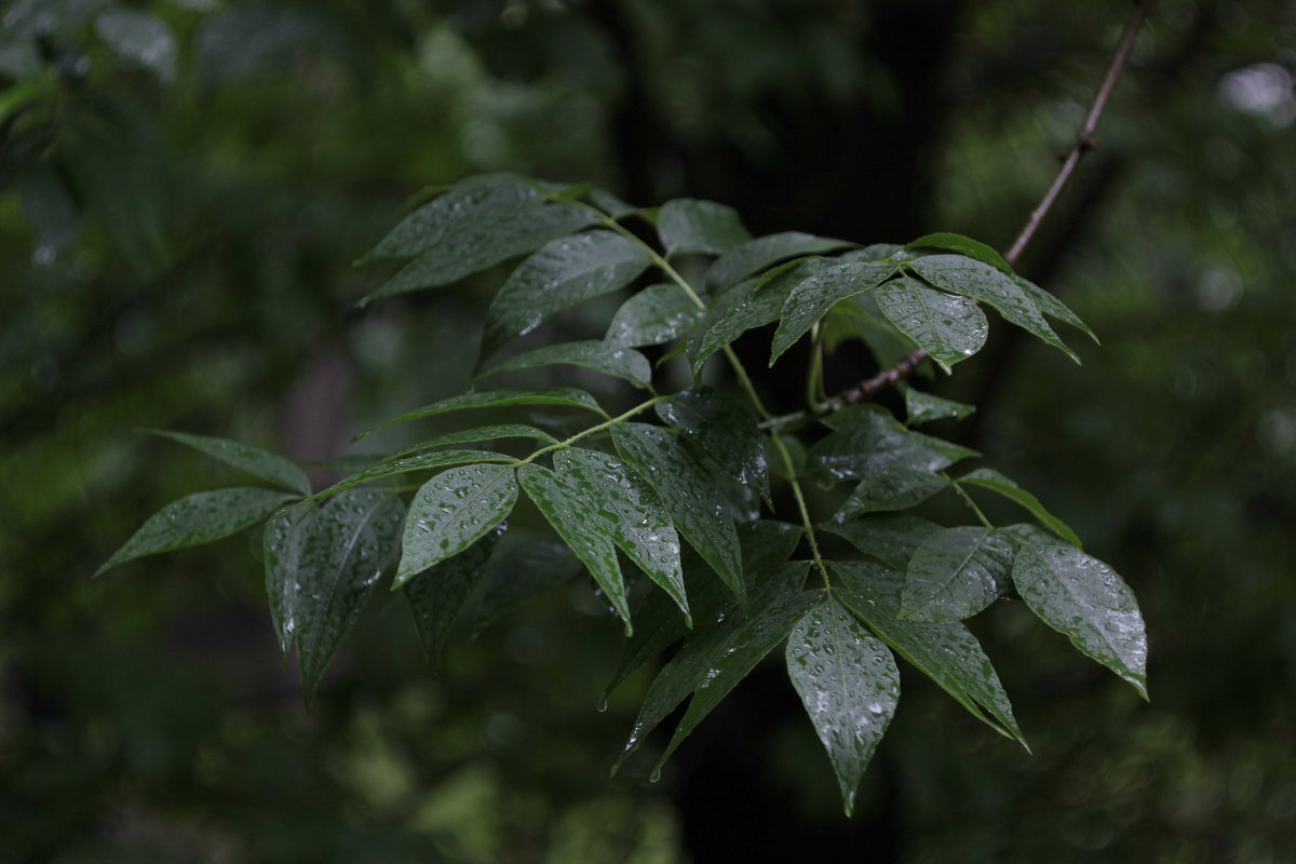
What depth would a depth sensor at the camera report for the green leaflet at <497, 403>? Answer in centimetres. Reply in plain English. Depth: 48.5 cm.
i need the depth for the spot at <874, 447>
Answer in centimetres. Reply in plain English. Roughly 53.6 cm.
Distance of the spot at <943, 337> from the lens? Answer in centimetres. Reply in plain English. The camera is 42.1 cm from the spot at <943, 337>.
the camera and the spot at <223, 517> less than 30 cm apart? Nope.
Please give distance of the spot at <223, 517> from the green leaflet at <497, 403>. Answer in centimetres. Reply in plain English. I get 11.6 cm.
